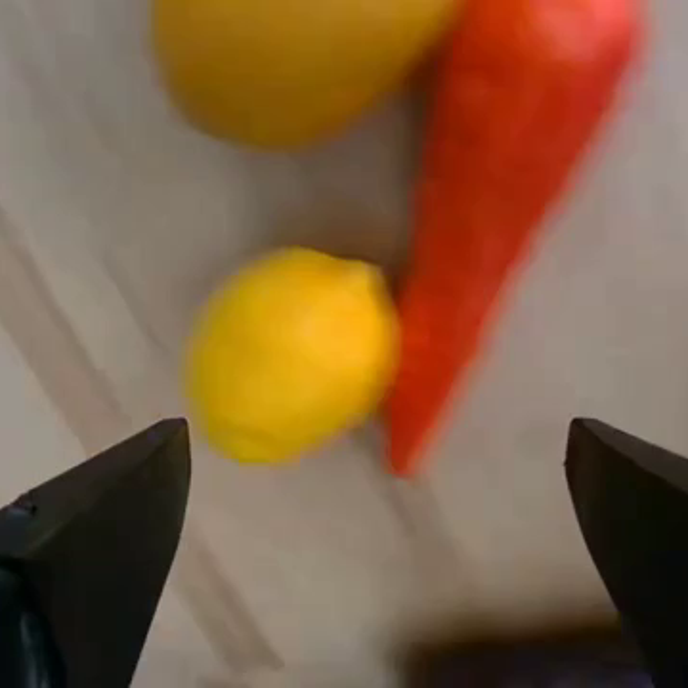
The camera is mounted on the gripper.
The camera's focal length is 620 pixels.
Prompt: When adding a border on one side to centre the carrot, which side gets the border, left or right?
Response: right

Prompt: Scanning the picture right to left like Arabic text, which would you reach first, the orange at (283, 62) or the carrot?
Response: the carrot

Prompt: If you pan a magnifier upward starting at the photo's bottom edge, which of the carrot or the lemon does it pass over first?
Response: the lemon

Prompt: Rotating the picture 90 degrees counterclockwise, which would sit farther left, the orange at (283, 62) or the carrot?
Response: the orange

